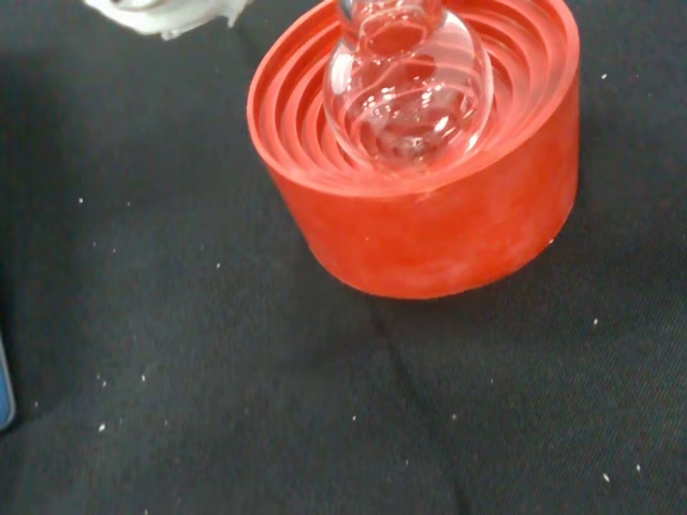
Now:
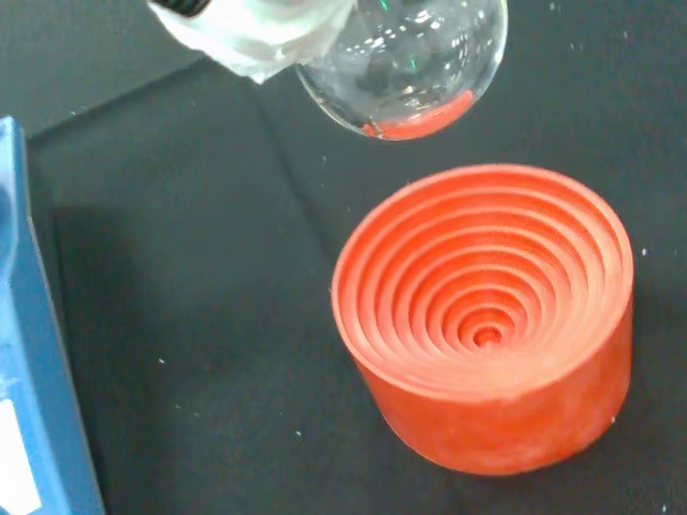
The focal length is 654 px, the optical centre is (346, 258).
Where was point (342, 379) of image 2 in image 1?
[270, 212]
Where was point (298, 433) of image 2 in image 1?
[218, 266]
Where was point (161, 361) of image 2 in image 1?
[81, 200]
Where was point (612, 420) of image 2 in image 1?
[549, 241]
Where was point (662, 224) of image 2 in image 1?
[627, 48]
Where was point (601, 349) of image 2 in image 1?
[533, 140]
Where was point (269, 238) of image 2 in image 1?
[204, 77]
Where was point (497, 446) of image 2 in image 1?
[419, 260]
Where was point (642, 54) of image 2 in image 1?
out of view
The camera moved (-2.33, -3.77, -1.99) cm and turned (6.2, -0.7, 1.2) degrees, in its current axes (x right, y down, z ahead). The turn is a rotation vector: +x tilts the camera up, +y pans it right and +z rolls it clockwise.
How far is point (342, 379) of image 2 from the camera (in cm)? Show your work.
In image 1: (270, 212)
Lens distortion: small
Corrected for the turn = (270, 212) rotated by (-6.2, 0.7, -1.2) degrees = (278, 284)
Disparity in y = 284 − 379 = -95 px
Pixels from centre = 284 − 258 = 26 px
Depth = (focal length × move down − pixels from centre × move ahead) / disparity = (654 × (-3.77) − 26 × (-1.99)) / (-95) = (-2465.58 − (-51.74)) / (-95) = -2413.84 / (-95) = 25.4 cm
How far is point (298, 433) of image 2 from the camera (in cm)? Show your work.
In image 1: (218, 266)
Lens distortion: small
Corrected for the turn = (218, 266) rotated by (-6.2, 0.7, -1.2) degrees = (226, 340)
Disparity in y = 340 − 433 = -93 px
Pixels from centre = 340 − 258 = 82 px
Depth = (focal length × move down − pixels from centre × move ahead) / disparity = (654 × (-3.77) − 82 × (-1.99)) / (-93) = (-2465.58 − (-163.18)) / (-93) = -2302.4 / (-93) = 24.8 cm
